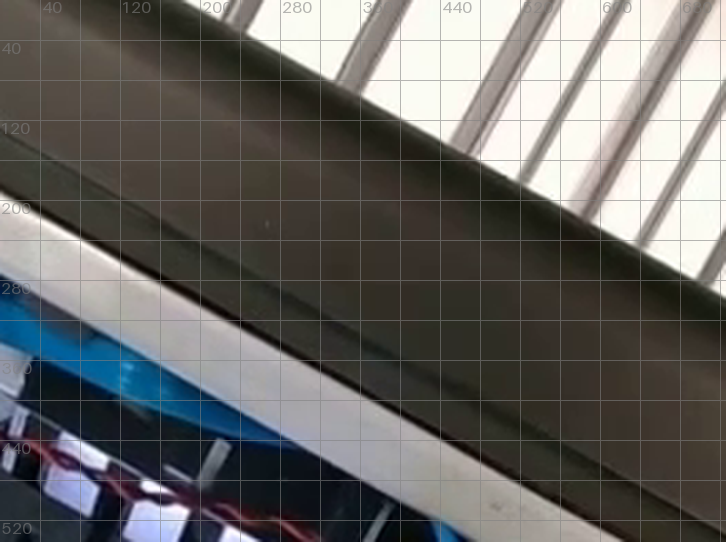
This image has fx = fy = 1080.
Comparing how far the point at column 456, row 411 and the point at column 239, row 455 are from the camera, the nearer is the point at column 456, row 411.
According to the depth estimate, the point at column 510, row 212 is 15.8 cm from the camera.
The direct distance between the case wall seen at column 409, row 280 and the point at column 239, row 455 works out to 8.5 cm.
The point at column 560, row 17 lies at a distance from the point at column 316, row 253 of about 20.2 cm.
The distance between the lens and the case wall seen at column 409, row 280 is 15.5 cm.
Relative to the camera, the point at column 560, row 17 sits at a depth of 33.3 cm.
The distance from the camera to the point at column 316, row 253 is 15.7 cm.
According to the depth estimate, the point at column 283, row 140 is 16.0 cm from the camera.
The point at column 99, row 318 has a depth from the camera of 16.3 cm.
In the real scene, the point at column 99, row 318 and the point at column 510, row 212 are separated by 6.2 cm, point to point.
